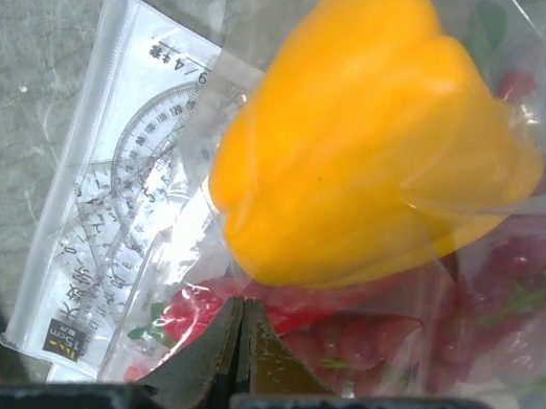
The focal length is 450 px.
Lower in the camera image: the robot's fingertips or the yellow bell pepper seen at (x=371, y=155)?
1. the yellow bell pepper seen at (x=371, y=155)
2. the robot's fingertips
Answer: 2. the robot's fingertips
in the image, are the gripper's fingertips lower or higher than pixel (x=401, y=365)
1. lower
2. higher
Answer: 2. higher
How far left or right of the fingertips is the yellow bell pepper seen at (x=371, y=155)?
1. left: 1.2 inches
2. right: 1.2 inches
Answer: 2. right: 1.2 inches
